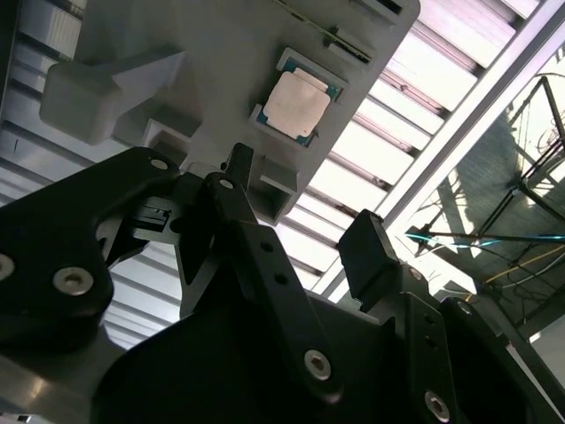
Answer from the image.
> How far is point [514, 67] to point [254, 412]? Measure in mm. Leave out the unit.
325
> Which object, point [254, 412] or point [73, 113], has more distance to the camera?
point [73, 113]
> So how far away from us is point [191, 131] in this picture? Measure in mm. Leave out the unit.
274
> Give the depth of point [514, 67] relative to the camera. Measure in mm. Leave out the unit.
277
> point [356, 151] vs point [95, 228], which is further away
point [356, 151]
